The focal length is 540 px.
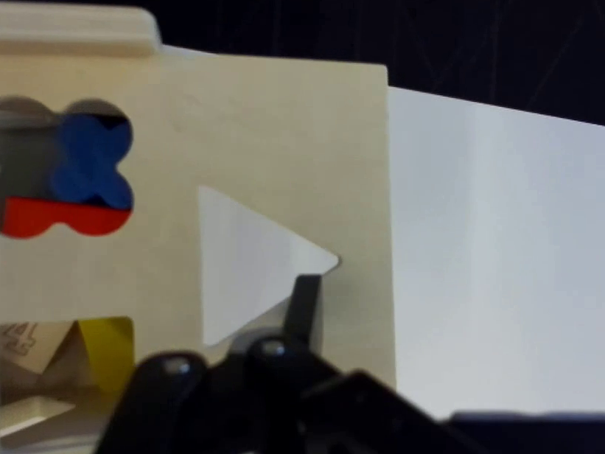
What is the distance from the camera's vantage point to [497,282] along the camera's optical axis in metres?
0.313

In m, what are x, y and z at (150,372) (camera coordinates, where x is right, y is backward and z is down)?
(-0.029, -0.108, 0.028)

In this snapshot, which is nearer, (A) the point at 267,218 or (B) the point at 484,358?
(A) the point at 267,218

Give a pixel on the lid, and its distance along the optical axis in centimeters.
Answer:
(279, 128), 16.7 centimeters

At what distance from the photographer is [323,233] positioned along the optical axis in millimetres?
167

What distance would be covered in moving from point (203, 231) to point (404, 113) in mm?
180

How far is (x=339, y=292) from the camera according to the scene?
0.549 ft

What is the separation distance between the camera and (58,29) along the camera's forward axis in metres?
0.150

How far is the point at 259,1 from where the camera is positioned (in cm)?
105.0

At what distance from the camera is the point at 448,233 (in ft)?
1.013

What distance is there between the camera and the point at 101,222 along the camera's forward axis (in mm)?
223

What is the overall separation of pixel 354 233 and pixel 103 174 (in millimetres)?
121

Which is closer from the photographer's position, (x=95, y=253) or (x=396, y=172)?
(x=95, y=253)

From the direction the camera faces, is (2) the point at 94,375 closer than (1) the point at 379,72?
No

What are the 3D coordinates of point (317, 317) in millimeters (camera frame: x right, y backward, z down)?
(4, -140, 23)

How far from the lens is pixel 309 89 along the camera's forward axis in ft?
0.552

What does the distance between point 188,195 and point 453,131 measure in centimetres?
19.7

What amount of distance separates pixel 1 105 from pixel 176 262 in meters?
0.063
